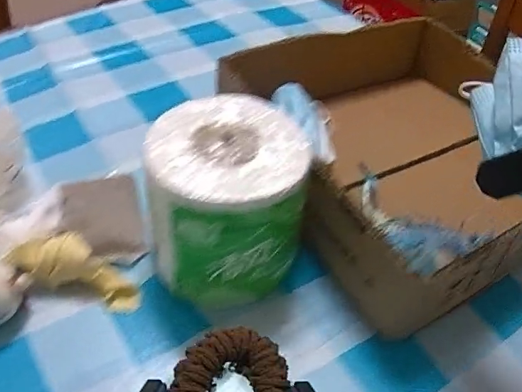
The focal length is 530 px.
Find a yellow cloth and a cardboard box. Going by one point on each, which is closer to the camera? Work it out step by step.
Yellow cloth: pixel (59, 260), depth ≈ 33.9 cm
Cardboard box: pixel (387, 83), depth ≈ 51.1 cm
Compare the depths: 33.9 < 51.1
Closer to the camera: yellow cloth
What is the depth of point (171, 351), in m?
0.33
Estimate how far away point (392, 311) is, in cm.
31.2
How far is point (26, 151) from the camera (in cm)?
45.2
